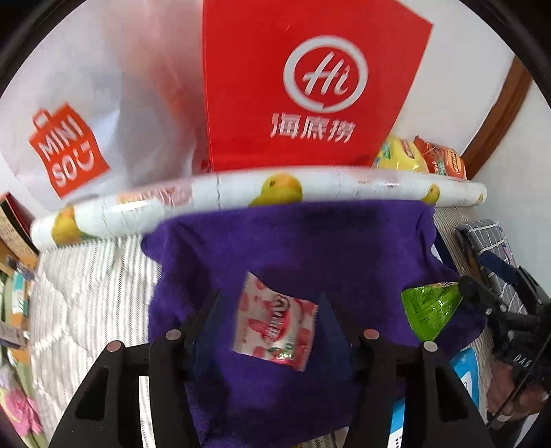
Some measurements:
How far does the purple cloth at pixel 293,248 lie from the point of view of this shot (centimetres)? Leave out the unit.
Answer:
21.9
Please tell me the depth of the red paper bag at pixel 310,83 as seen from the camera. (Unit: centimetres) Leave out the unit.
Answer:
15.5
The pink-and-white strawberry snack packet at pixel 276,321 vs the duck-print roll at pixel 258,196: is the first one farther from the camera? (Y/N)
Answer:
N.
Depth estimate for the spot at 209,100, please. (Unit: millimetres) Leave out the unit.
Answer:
158
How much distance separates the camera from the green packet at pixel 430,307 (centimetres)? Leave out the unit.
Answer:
16.6
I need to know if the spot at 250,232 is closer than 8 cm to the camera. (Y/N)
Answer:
N.
